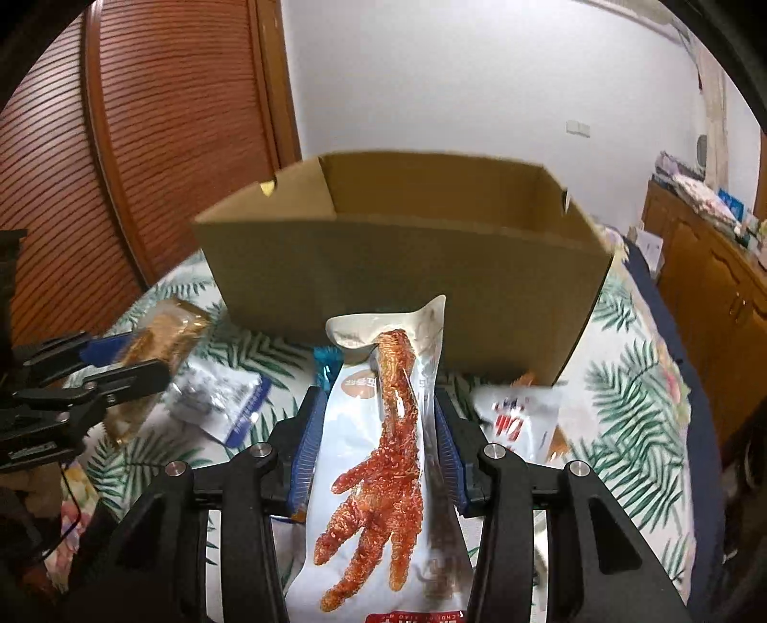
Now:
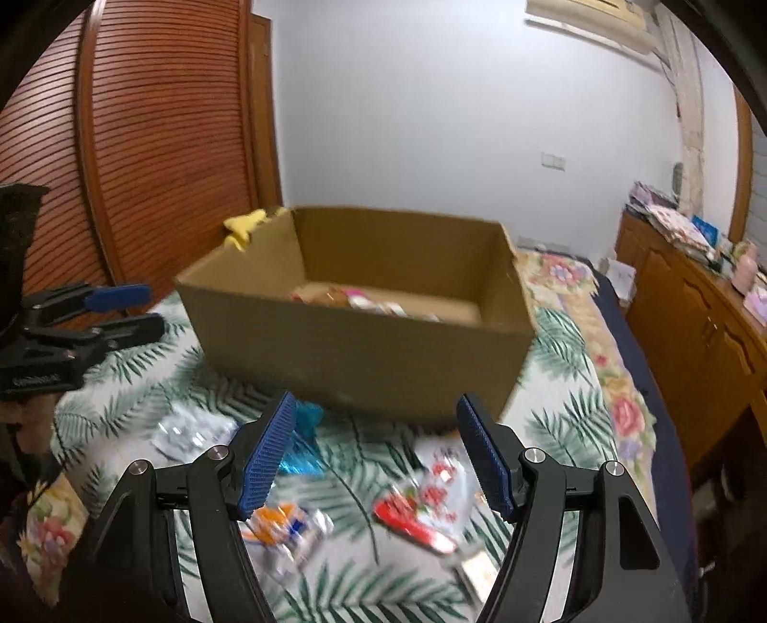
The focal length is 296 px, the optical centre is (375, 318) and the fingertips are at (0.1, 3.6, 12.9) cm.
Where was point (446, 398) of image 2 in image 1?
[506, 338]
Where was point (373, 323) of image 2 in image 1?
[419, 239]
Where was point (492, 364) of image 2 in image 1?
[563, 290]
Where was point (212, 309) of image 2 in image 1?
[237, 247]
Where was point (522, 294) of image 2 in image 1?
[583, 220]
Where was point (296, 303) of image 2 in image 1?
[332, 221]
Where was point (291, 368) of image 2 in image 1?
[326, 308]
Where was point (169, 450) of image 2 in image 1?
[184, 413]
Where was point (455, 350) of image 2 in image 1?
[521, 271]
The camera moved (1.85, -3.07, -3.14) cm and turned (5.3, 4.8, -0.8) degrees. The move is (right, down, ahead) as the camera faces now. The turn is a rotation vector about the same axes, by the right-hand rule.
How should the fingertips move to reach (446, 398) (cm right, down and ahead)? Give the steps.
Match in image 1: (506, 338)
Lens distortion: too large to triangulate
Depth by eye ≈ 21.7 cm
Right of the camera ≈ 5.4 cm
Down from the camera ≈ 6.2 cm
From the fingertips = (right, down, depth) − fingertips = (5.4, 6.2, 21.7) − (0.1, 3.6, 12.9) = (5.3, 2.6, 8.8) cm
If I closed now, would that point be between the fingertips? no
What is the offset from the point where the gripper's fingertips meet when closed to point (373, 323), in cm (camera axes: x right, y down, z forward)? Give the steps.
Match in image 1: (419, 239)
Lens distortion: small
Corrected for the turn = (419, 239) rotated by (-5.3, -4.8, 0.8) degrees = (394, 269)
Shift in y = 269 − 323 = -54 px
Pixels from centre = 269 − 318 = -49 px
Depth = (focal length × move down − pixels from centre × move ahead) ÷ shift = (296 × (-3.07) − (-49) × (-3.14)) ÷ (-54) = (-908.72 − 153.86) ÷ (-54) = -1062.58 ÷ (-54) = 19.7 cm
Right of the camera = (x − centre x) × depth ÷ focal length = (373 − 375) × 19.7 ÷ 296 = -0.1 cm
Down from the camera = (y − centre y) × depth ÷ focal length = (323 − 318) × 19.7 ÷ 296 = 0.3 cm
From the fingertips = (right, down, depth) − fingertips = (-0.1, 0.3, 19.7) − (0.1, 3.6, 12.9) = (-0.2, -3.3, 6.8) cm
If I closed now, would that point be between the fingertips? no
